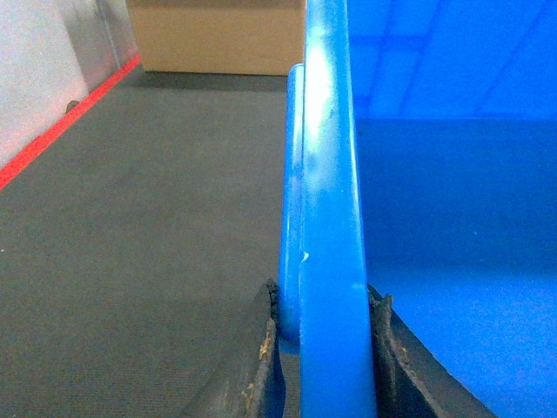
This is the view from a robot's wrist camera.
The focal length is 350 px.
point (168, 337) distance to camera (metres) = 0.366
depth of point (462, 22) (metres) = 0.219
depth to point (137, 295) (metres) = 0.408
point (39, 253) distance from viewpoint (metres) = 0.460
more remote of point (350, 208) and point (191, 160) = point (191, 160)
